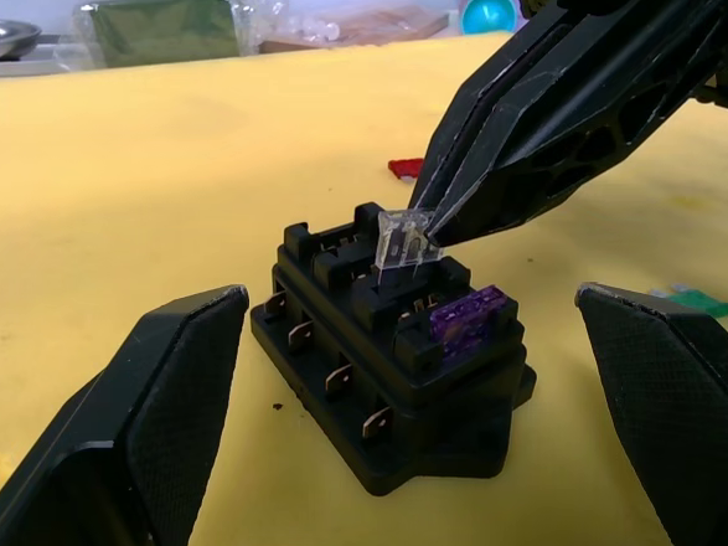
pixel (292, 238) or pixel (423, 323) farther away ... pixel (292, 238)
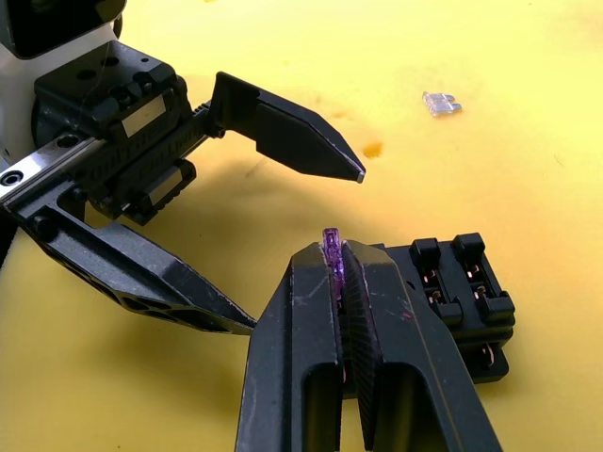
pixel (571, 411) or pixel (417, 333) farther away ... pixel (571, 411)
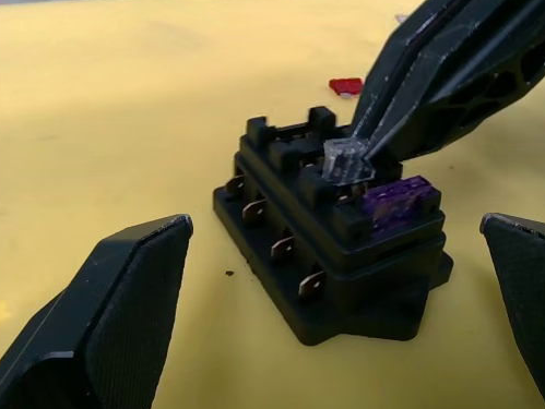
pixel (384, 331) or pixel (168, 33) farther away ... pixel (168, 33)
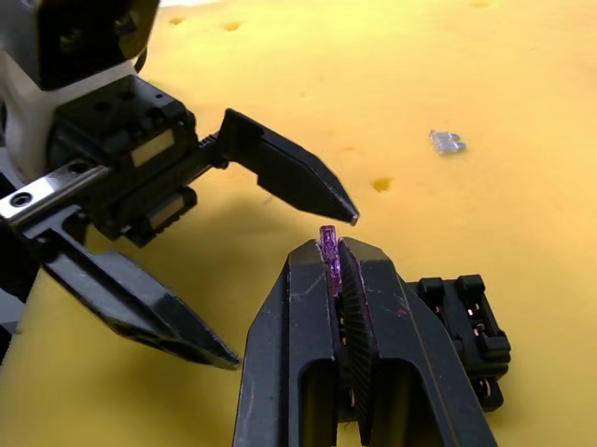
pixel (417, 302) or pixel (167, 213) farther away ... pixel (167, 213)
